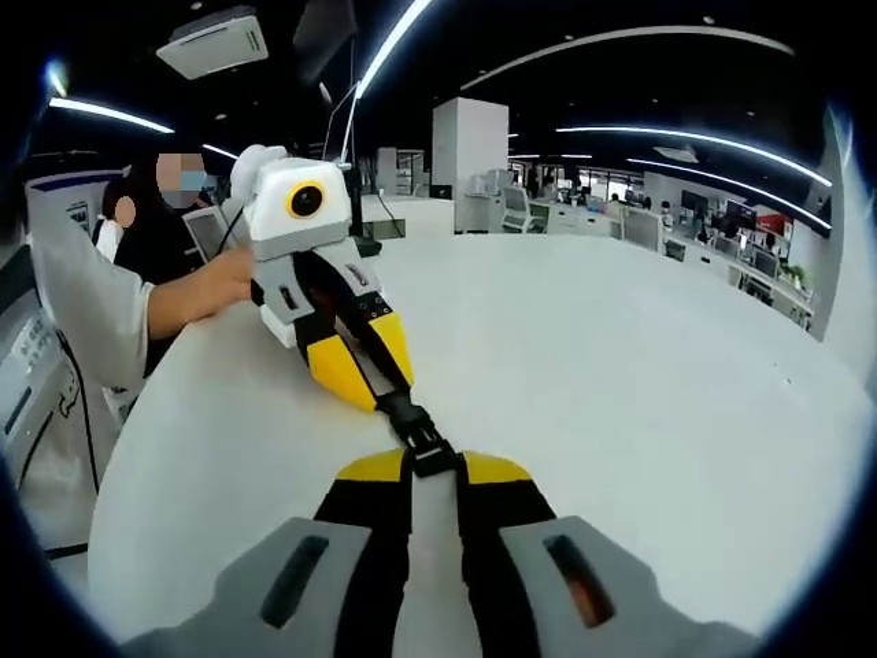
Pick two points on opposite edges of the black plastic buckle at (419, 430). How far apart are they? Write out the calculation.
Actual size ≈ 1.9 cm
Edges: (401, 440), (433, 423)
Size in the image = √((433 - 401)² + (440 - 423)²) = 36 px
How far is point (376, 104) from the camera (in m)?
4.149
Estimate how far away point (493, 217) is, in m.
3.714
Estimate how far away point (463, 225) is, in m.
4.605
